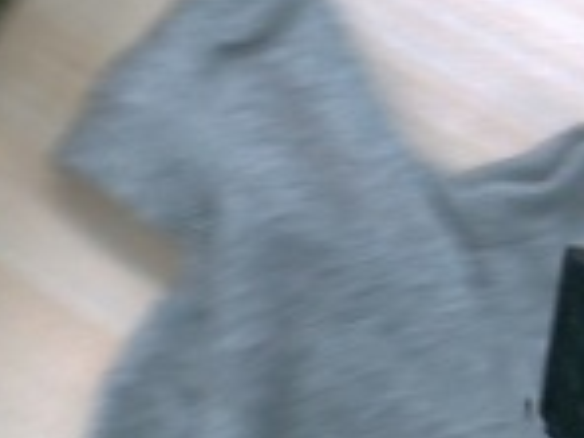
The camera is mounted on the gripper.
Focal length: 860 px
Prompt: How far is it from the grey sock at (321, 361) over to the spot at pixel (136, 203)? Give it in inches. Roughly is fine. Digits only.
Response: 2

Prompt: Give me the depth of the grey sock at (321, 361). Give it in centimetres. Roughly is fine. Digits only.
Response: 19

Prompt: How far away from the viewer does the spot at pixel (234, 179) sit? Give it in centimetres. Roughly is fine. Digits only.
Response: 20

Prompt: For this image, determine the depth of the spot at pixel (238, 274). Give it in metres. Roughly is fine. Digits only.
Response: 0.19

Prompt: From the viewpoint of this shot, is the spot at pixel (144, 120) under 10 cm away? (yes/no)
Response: no

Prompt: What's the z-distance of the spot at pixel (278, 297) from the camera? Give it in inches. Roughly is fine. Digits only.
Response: 8

